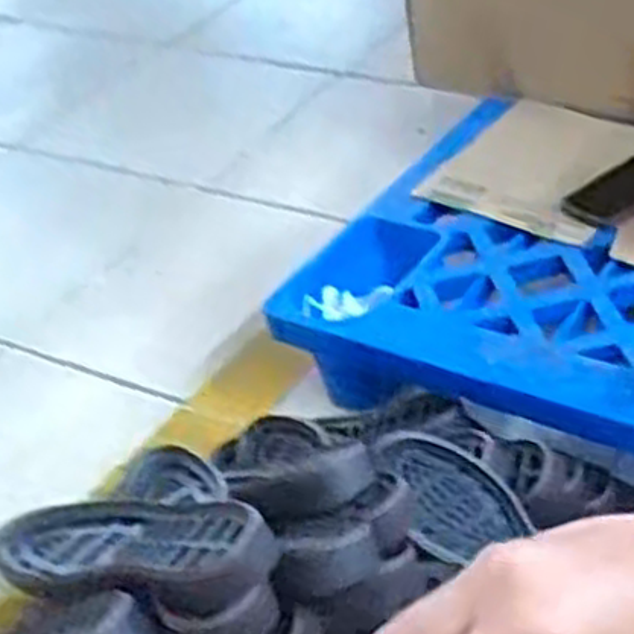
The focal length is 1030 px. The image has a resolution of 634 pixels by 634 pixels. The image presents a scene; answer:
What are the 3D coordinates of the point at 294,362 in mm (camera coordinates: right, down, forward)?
(-26, 55, 1245)

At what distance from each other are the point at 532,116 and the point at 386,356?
1.448ft

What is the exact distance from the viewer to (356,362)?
1.124 meters

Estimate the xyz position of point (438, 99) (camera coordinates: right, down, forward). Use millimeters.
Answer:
(201, -350, 1727)

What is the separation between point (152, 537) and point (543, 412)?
0.404 m

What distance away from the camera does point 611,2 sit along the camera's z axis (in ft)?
4.747

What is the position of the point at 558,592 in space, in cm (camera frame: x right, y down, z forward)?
(7.5, 8.6, 30.8)

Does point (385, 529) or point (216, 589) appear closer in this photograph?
point (216, 589)

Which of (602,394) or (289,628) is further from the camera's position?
(602,394)

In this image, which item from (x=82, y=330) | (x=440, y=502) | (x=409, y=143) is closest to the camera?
(x=440, y=502)

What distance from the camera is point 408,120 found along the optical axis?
1.775 m

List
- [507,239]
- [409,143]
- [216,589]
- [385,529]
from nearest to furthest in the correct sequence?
[216,589], [385,529], [507,239], [409,143]

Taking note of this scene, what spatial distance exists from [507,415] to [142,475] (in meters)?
0.360

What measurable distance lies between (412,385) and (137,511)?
0.384 meters

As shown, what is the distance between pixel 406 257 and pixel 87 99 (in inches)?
39.26

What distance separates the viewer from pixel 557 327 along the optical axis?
104.4 centimetres

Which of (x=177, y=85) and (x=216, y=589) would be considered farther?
(x=177, y=85)

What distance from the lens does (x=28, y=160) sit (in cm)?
190.9

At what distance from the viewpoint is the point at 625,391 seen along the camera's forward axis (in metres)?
0.936

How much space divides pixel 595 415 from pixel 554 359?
0.296 ft

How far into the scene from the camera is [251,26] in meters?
2.033

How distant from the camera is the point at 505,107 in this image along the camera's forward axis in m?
1.349

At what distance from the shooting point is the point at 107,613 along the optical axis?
2.245ft
